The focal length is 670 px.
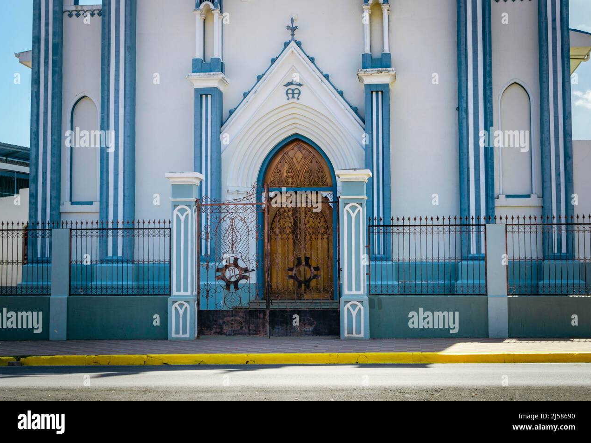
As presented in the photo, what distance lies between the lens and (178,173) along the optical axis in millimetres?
13105

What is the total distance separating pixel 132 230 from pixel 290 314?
4336 mm

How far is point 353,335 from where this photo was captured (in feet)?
41.6

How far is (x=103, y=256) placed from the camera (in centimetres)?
1563

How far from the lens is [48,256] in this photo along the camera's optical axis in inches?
617

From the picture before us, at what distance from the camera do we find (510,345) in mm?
11659

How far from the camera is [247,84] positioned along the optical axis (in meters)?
16.1

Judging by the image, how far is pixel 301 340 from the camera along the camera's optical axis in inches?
495

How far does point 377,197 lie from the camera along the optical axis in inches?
591

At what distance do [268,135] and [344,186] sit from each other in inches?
142

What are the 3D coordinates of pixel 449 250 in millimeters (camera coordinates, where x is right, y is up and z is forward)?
(3314, -627, 14550)

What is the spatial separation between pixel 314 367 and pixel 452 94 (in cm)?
801

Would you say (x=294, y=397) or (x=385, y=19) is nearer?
(x=294, y=397)

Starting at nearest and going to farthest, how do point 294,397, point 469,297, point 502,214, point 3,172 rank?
point 294,397
point 469,297
point 502,214
point 3,172

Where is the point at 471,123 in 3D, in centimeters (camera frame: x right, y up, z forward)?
(392, 219, 1501)

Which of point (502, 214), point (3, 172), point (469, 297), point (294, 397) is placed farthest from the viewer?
point (3, 172)

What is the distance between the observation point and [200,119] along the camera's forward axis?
1565 centimetres

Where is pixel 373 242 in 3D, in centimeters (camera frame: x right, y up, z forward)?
(171, -45, 1482)

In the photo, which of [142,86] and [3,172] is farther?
[3,172]

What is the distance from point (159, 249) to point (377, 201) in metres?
5.01

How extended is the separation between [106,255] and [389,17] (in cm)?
859

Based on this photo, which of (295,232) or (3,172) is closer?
(295,232)
